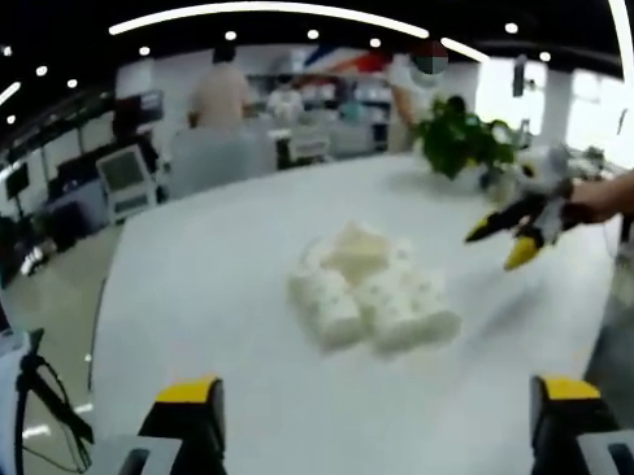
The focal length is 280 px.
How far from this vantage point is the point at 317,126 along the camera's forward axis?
2.969 metres

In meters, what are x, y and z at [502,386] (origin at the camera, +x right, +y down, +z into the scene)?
(0.204, 0.168, 0.228)

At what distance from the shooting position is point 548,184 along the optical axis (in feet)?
0.862

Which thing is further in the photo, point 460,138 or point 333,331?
point 460,138

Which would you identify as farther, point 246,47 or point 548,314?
point 246,47

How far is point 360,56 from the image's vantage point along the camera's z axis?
466.2 cm

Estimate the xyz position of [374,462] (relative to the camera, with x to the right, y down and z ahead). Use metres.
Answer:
(0.043, 0.203, 0.185)

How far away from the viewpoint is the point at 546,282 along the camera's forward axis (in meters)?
0.377

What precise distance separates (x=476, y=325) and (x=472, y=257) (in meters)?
0.195

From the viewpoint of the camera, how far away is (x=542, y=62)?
3.016 m

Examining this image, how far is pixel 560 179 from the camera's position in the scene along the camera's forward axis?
25.3 cm

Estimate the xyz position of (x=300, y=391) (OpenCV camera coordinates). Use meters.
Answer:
(-0.023, 0.166, 0.269)

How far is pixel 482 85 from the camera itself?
4203 millimetres

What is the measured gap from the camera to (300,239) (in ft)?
1.939

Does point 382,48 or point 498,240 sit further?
point 382,48

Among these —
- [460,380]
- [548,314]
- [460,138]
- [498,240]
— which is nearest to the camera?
[460,380]

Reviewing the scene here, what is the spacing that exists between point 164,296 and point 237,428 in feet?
0.999

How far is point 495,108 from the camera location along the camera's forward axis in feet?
13.617

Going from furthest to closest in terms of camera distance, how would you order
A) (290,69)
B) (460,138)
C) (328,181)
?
(290,69) → (328,181) → (460,138)

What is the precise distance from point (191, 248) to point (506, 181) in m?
0.921

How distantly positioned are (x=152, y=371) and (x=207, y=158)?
3.064 ft

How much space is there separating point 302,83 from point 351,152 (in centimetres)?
240.7

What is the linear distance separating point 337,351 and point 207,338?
0.608 feet
